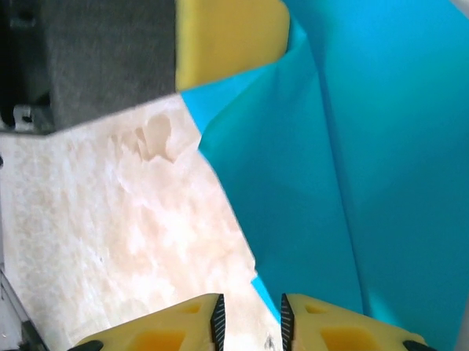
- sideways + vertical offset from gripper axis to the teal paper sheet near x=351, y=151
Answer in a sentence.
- Move 1.3 inches right and 1.6 inches up.
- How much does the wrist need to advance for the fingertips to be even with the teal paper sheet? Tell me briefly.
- Roughly 1.1 inches ahead of the tips.
